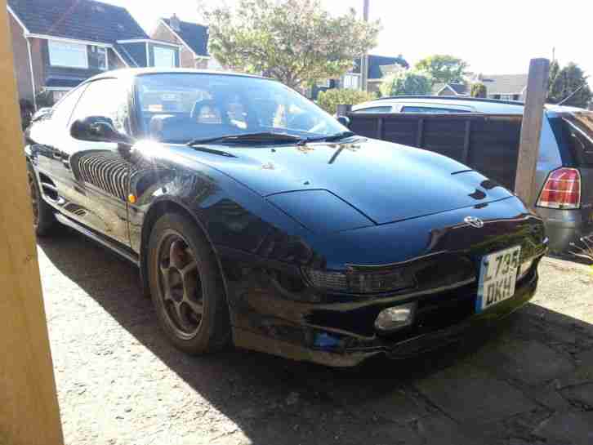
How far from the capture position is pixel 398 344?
1.97m

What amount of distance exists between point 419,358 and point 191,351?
3.65 ft

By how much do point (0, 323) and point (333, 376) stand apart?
1601 mm

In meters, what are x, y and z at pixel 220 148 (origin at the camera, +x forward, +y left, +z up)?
(2.72, 0.41, 0.41)

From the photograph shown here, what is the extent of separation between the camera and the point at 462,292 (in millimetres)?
2117

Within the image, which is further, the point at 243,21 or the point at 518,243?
the point at 243,21

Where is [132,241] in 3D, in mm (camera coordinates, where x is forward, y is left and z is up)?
(2887, 951, -109)

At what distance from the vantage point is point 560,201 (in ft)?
12.8

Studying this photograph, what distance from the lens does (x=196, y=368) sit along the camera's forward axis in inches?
96.3

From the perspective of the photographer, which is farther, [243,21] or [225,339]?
[243,21]

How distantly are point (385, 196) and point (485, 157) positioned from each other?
9.78ft

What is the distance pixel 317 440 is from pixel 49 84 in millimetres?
30255

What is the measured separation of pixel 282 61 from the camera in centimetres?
1927

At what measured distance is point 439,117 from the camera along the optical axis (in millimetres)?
5090

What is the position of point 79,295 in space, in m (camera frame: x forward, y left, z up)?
(3.33, 1.45, -0.49)

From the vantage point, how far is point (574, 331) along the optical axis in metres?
2.87

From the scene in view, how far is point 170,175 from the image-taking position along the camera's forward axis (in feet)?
8.19

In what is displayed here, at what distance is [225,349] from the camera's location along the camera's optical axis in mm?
2564

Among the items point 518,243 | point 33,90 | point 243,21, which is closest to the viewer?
point 518,243

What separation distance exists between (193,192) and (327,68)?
1907 cm

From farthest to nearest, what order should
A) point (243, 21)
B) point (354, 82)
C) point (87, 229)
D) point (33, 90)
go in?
point (354, 82) → point (33, 90) → point (243, 21) → point (87, 229)

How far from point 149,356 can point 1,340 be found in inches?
58.7
